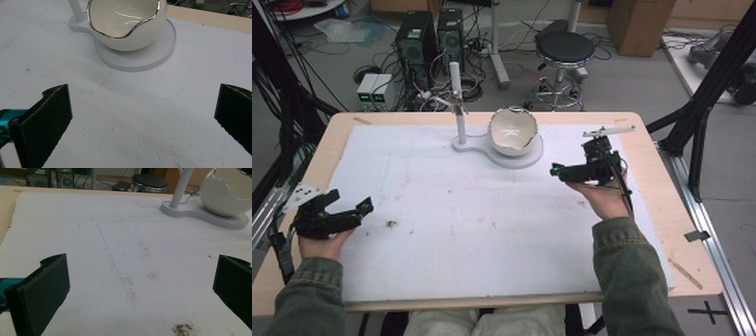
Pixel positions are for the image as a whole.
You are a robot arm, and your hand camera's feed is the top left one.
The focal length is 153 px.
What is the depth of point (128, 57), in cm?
28.1
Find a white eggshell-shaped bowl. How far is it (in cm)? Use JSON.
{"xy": [125, 24], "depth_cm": 31.8}
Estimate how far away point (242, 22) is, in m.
0.343
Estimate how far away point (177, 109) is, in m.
0.238
